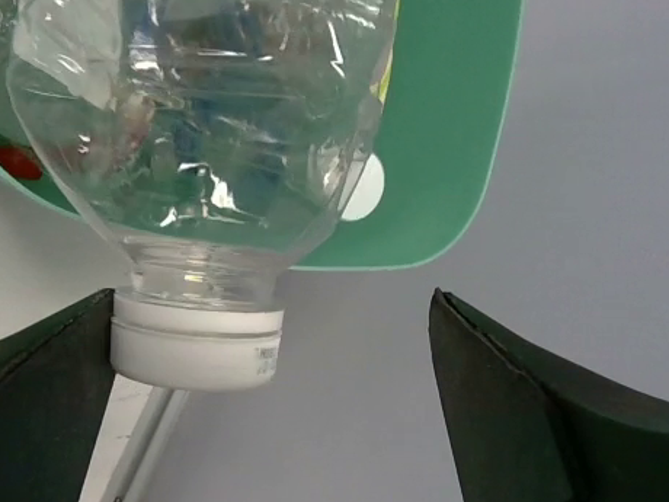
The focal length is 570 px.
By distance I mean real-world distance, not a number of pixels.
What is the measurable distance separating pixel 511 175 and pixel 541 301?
0.089 metres

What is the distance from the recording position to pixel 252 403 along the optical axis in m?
0.437

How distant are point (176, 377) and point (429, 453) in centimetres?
22.9

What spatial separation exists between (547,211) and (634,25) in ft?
0.407

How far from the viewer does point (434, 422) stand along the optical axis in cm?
32.4

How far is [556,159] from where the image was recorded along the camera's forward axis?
34.0cm

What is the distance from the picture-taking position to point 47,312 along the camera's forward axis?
380mm

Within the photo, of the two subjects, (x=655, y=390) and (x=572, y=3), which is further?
(x=572, y=3)

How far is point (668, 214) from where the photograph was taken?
11.08 inches

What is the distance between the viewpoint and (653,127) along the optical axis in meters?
0.305

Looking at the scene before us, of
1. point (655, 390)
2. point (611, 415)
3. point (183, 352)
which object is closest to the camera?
point (611, 415)

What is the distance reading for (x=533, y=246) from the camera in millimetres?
327

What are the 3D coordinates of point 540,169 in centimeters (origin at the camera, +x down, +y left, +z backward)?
(-4.9, -12.2, -34.5)

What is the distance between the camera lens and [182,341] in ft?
0.402

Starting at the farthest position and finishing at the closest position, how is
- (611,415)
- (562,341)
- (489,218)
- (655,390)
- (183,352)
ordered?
(489,218)
(562,341)
(655,390)
(183,352)
(611,415)

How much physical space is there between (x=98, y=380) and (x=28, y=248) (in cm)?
28.4

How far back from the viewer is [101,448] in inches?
16.45

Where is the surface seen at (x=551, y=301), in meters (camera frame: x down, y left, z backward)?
(0.026, -0.113, -0.305)

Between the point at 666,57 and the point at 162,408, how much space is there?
417mm

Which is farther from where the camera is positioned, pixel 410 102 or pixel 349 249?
pixel 410 102

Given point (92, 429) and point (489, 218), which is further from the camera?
point (489, 218)

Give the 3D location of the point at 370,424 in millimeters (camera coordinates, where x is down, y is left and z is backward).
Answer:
(106, -21, -354)

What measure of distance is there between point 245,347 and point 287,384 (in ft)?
0.997
